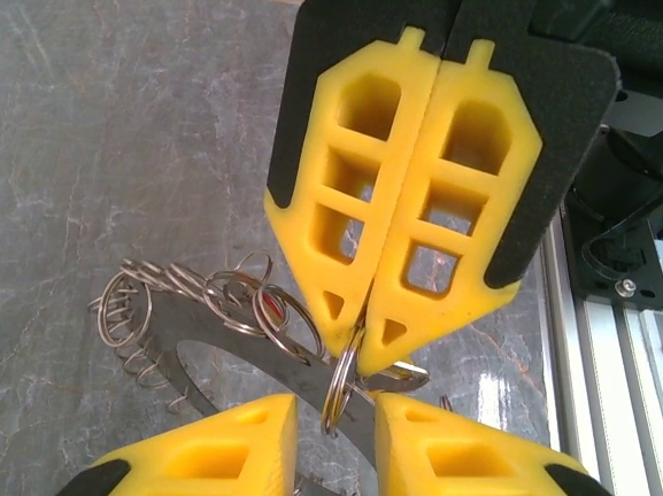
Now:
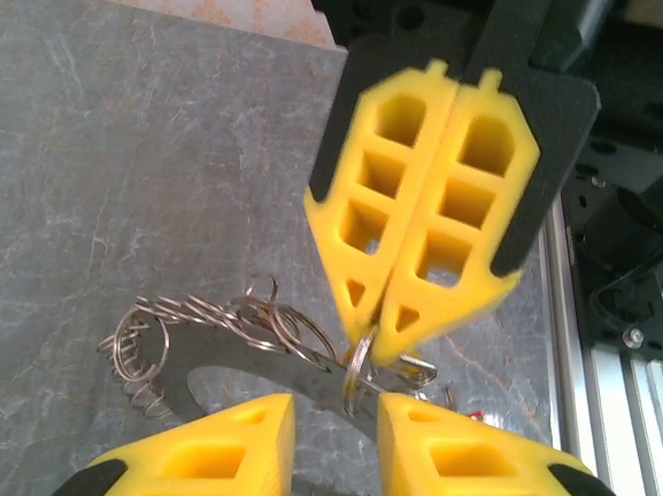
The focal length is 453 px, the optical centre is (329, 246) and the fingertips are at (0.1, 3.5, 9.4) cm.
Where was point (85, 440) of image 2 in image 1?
[73, 424]
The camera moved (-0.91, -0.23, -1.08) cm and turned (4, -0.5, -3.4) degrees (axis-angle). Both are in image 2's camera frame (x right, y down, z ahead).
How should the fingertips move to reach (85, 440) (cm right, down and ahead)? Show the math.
Same point in image 1: (73, 424)
Lens distortion: small
Without the rotation = (73, 424) rotated by (-4, 0.5, 3.4) degrees = (59, 445)
Parallax in x = 59 − 85 = -26 px
Pixels from centre = 59 − 329 = -270 px
Depth = (focal length × move right − pixels from centre × move ahead) / parallax = (453 × (-0.91) − (-270) × (-1.08)) / (-26) = (-412.23 − 291.6) / (-26) = -703.83 / (-26) = 27.1 cm
Right of the camera ≈ -14.8 cm
Down from the camera ≈ 11.7 cm
Offset = (right, down, depth) − fingertips = (-14.8, 11.7, 27.1) − (0.1, 3.5, 9.4) = (-14.9, 8.2, 17.7) cm
Between the fingers? no
